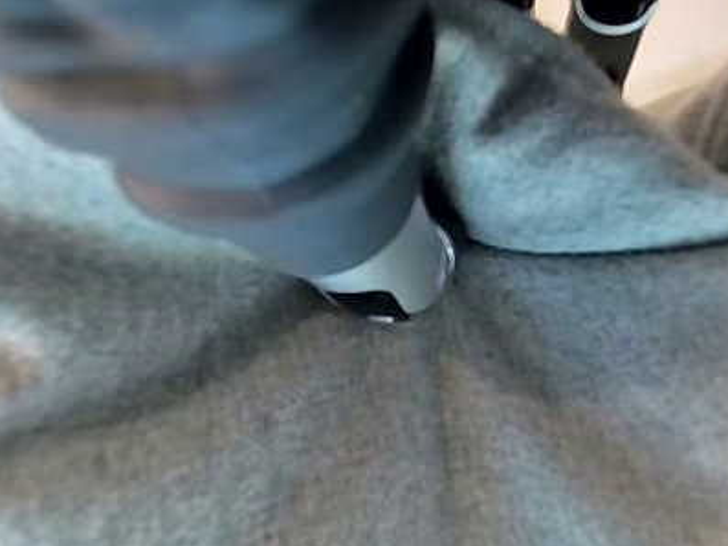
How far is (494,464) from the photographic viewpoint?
8.8 centimetres

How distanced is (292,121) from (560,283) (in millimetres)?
53

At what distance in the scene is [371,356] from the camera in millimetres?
94

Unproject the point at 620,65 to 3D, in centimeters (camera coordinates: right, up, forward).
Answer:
(5.7, 4.7, 12.8)

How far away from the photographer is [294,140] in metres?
0.066

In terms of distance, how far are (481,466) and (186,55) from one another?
0.069 m

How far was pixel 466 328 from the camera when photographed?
0.096 meters

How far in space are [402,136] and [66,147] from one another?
4.0 centimetres

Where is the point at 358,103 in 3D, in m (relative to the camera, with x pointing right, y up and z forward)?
(-0.001, 0.020, 0.067)

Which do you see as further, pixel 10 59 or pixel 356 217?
pixel 356 217

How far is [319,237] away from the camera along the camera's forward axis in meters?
0.080

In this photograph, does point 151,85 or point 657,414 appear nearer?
point 151,85

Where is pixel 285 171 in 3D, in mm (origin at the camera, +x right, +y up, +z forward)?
(-9, 12, 70)

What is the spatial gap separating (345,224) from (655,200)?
45 mm

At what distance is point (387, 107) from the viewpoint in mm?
72

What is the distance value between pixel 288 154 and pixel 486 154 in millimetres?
32

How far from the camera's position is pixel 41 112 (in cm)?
6.2

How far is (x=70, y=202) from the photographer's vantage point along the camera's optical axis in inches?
3.25

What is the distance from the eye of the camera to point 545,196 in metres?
0.086
